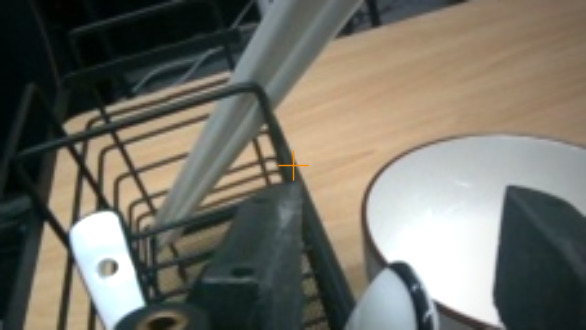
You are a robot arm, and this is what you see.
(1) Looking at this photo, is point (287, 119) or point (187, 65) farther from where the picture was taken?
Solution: point (187, 65)
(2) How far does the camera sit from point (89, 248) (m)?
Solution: around 0.180 meters
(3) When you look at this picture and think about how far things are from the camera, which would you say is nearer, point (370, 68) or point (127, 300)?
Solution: point (127, 300)
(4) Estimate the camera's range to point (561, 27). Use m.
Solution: around 0.478 meters
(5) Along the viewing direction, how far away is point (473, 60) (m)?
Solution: around 0.462 meters
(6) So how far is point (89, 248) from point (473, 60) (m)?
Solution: around 0.371 meters
